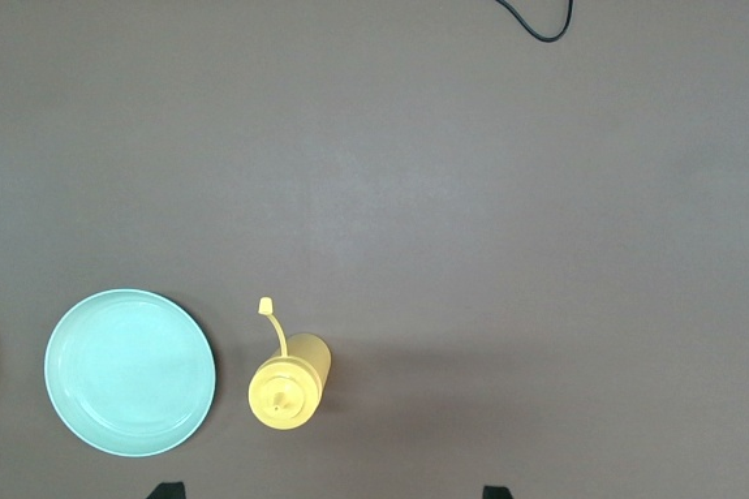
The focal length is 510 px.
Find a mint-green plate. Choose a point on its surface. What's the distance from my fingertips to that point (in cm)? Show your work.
Where the fingertips would meet: at (338, 498), depth ≈ 16.4 cm
Mint-green plate: at (129, 364), depth ≈ 59.4 cm
Forward = object depth - fingertip depth = 59.4 - 16.4 = 43.0 cm
Right of the fingertips ≈ -27.6 cm
Down from the fingertips ≈ -0.1 cm
Straight-line distance = √(forward² + right² + down²) = √(43.0² + (-27.6)² + (-0.1)²) = 51.1 cm
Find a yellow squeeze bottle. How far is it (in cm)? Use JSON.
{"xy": [285, 387], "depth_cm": 43.3}
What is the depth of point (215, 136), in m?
0.575
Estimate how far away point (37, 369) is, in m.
0.605
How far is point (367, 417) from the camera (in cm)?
60.9
